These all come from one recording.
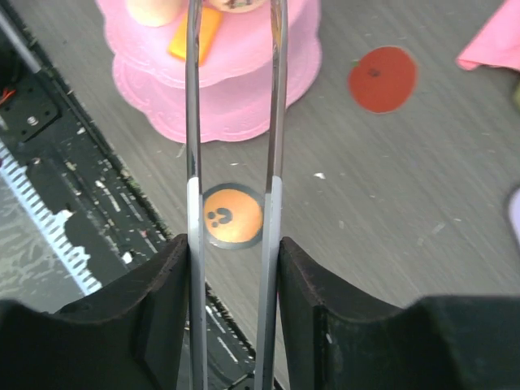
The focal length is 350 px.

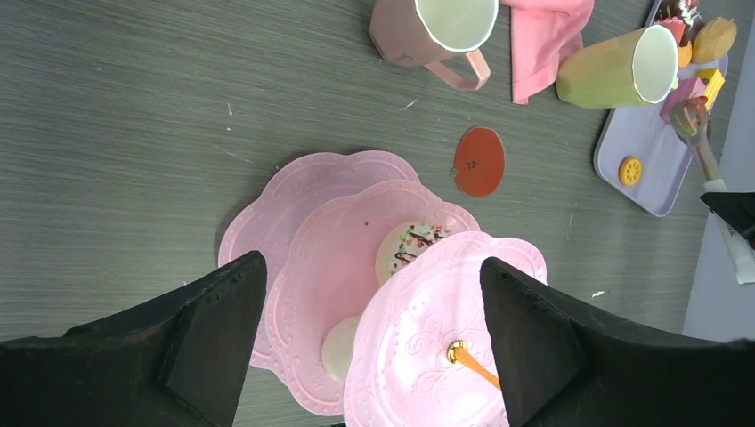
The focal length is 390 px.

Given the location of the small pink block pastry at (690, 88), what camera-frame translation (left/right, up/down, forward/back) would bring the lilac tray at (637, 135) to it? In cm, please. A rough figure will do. Right: 8 cm; up: 7 cm; back: 0 cm
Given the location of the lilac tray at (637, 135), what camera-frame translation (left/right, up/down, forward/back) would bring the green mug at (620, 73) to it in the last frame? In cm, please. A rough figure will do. Right: 14 cm; down: 3 cm; forward: 17 cm
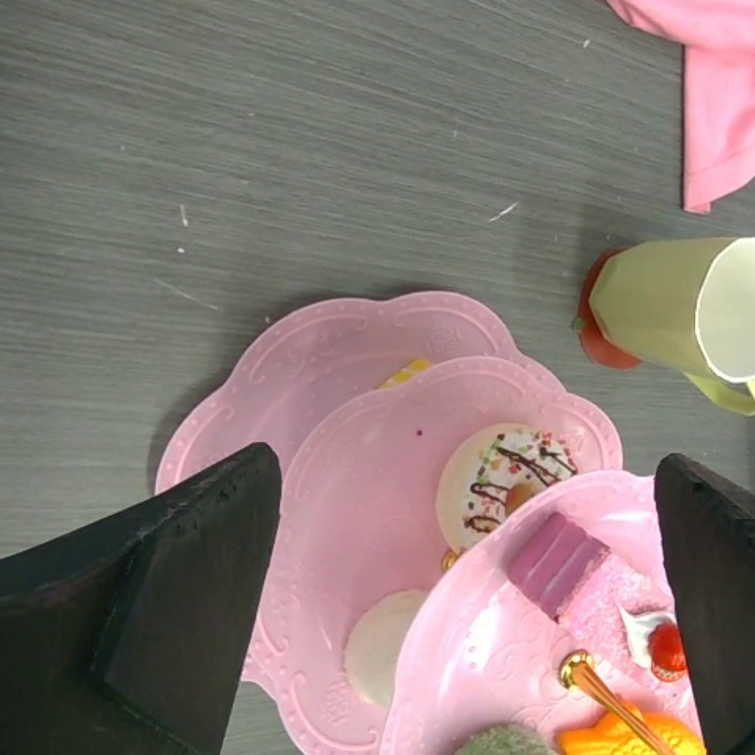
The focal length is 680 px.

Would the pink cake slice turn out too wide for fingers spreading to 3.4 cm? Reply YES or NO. NO
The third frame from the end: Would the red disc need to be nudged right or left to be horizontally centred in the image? Left
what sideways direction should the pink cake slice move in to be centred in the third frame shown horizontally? Left
